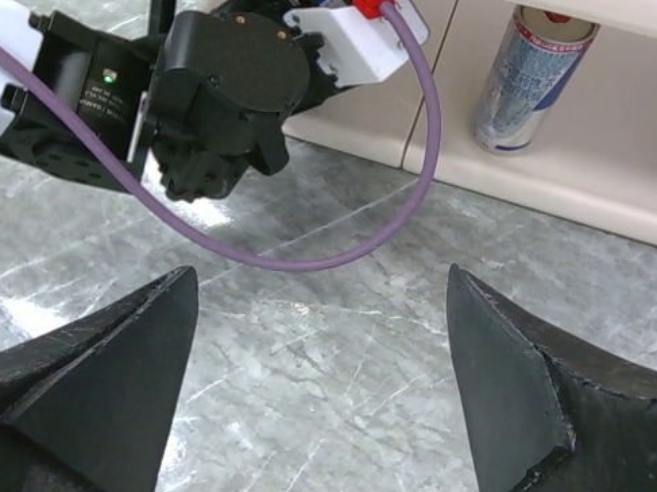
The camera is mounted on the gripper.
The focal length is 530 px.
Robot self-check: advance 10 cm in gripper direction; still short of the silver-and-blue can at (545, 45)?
yes

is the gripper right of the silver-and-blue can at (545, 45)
no

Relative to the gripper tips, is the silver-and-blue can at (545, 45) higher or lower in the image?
higher

